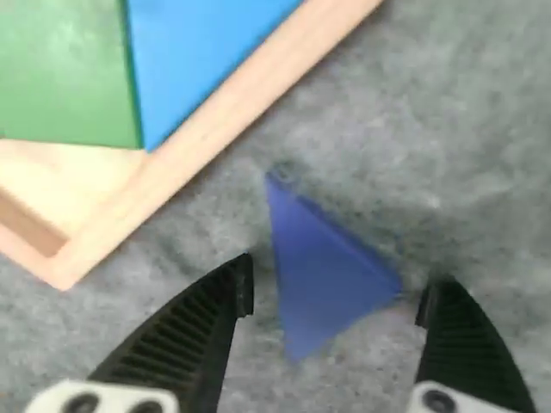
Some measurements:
distant one of the dark blue triangle at pixel column 325, row 274, the point at column 71, row 362 ... the point at column 71, row 362
farther target (the point at column 444, row 68, the point at column 319, row 257) ... the point at column 319, row 257
distance camera to the point at column 387, row 255 ... 5.0 in
the point at column 32, row 101 z distance from camera ... 4.3 in
